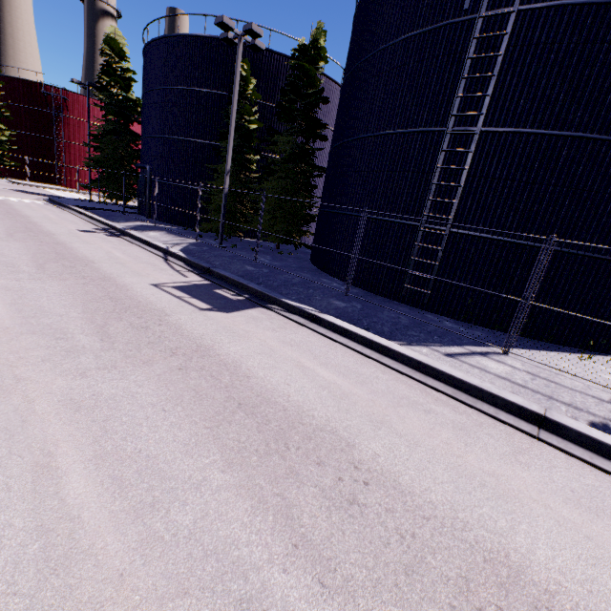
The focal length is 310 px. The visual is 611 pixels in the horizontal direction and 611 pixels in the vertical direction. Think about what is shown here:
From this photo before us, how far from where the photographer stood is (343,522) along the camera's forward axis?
9.60 ft

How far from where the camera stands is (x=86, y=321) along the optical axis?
593 cm

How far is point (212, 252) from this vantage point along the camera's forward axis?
15.2 m

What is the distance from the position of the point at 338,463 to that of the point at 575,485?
3195 mm

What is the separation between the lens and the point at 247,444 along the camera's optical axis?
3656 mm

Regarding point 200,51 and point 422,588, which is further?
point 200,51

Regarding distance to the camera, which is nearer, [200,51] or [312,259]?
[312,259]

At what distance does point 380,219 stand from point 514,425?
8840mm

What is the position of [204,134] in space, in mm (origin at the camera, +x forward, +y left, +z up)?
(21141, 6970, 11859)

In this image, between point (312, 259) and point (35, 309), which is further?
point (312, 259)

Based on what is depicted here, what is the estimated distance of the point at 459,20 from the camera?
953 cm

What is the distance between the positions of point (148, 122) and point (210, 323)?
23.8 meters

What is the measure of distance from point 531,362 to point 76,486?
9491 millimetres

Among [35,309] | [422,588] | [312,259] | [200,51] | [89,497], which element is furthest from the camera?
[200,51]

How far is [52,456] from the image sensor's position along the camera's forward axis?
304cm

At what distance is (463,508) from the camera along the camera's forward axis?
131 inches

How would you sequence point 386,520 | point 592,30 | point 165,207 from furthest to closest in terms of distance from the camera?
point 165,207 > point 592,30 > point 386,520

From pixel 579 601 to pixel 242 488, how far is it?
3.10 metres

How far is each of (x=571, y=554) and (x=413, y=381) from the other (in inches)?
124

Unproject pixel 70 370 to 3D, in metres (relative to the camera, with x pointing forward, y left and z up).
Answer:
(4.38, 3.38, -0.94)

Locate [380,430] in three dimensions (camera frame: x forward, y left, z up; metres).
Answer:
(4.36, -1.07, -1.78)

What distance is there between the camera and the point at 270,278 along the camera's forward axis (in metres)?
12.1

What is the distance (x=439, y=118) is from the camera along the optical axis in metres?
10.2
